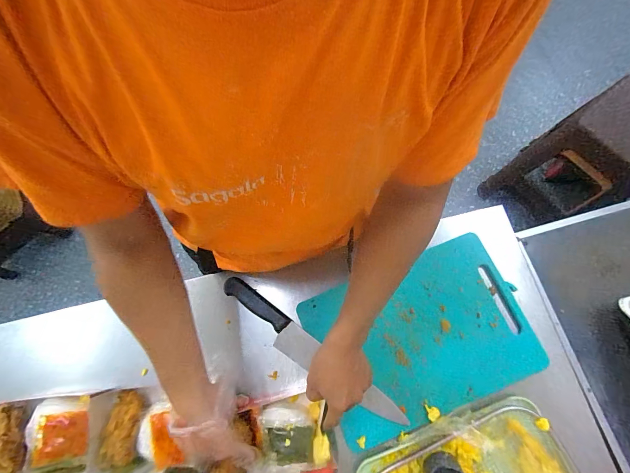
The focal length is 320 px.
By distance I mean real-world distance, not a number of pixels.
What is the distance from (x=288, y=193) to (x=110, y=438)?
1.518ft

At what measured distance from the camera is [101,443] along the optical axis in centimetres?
48.3

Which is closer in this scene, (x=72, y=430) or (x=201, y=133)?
(x=201, y=133)

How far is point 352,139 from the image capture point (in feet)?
0.785

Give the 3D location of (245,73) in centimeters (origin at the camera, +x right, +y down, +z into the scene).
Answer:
(-4.1, -9.5, 18.9)

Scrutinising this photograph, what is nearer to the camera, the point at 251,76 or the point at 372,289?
the point at 251,76

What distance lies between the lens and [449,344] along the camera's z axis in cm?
53.0

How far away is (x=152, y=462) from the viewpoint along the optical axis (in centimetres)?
46.7

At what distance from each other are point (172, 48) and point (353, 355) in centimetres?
38.1

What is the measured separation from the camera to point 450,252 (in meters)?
0.567

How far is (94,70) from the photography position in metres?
0.176

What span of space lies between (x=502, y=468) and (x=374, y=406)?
20.3 cm

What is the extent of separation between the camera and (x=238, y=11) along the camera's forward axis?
165mm

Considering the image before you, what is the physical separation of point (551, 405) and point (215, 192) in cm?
61.1

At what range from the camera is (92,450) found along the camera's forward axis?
0.473 meters

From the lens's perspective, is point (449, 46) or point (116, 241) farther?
point (116, 241)

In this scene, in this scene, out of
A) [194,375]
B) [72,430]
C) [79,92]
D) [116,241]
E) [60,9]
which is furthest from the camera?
[72,430]

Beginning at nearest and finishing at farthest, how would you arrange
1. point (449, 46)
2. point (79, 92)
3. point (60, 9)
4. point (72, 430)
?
point (60, 9), point (79, 92), point (449, 46), point (72, 430)

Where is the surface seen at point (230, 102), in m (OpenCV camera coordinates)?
(-0.052, -0.083, 0.199)

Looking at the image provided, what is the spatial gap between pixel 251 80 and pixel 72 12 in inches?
3.62

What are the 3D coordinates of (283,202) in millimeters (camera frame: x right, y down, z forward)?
(-30, -32, 304)

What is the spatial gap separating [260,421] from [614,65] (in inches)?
81.68

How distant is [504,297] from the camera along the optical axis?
0.551 meters
